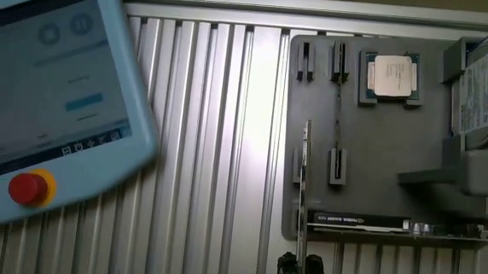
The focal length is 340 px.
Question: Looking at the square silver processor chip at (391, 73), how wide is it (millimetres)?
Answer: 49

